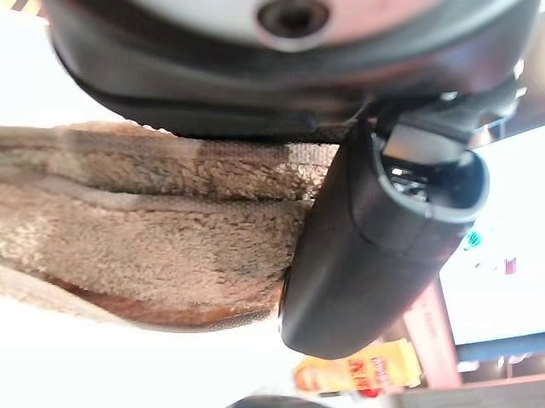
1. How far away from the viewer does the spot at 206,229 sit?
Somewhere near 7.6 cm.
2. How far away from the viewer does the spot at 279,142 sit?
Somewhere near 7.1 cm.
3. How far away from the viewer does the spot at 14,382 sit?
Somewhere near 12.2 cm.
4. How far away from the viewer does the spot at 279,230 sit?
Somewhere near 7.9 cm.
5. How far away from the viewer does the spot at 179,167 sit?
Somewhere near 7.0 cm.
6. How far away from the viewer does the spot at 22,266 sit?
Somewhere near 8.5 cm.
